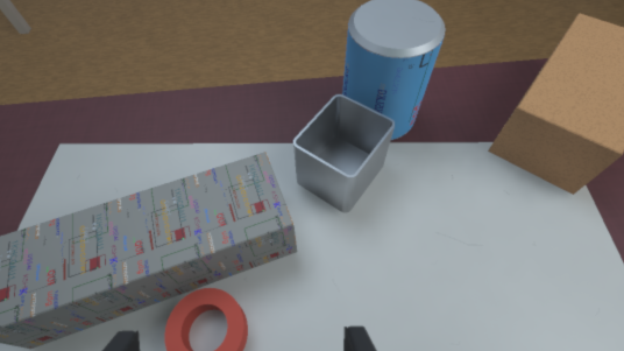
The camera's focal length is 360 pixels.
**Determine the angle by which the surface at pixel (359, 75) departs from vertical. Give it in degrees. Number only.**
0

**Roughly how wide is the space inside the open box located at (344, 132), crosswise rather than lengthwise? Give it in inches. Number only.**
2.1

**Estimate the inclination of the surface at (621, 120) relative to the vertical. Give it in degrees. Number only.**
90

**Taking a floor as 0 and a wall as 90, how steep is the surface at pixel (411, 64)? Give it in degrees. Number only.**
90

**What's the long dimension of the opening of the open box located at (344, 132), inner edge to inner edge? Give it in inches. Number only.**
2.5

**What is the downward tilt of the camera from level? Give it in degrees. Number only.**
59

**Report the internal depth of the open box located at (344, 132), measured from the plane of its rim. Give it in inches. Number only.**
2.2

